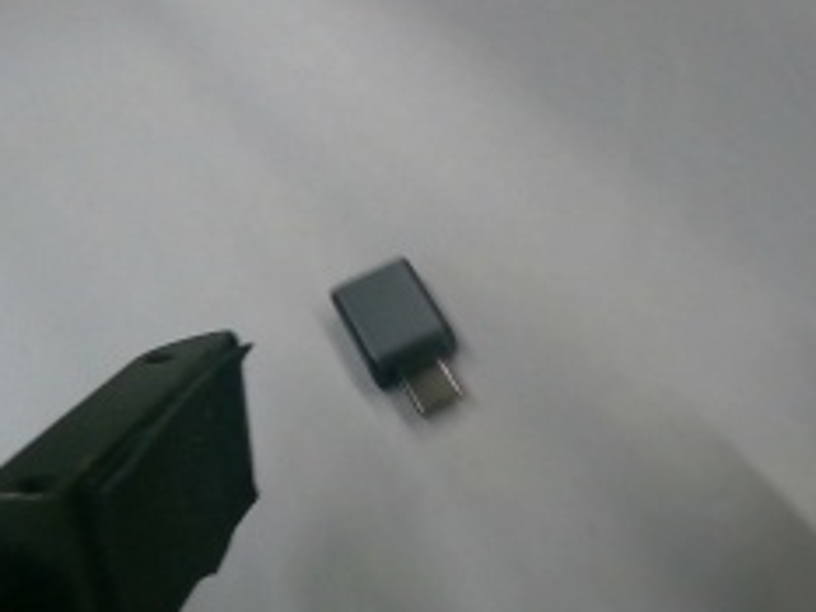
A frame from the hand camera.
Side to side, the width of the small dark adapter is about 14 mm.
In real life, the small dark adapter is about 26 mm long.
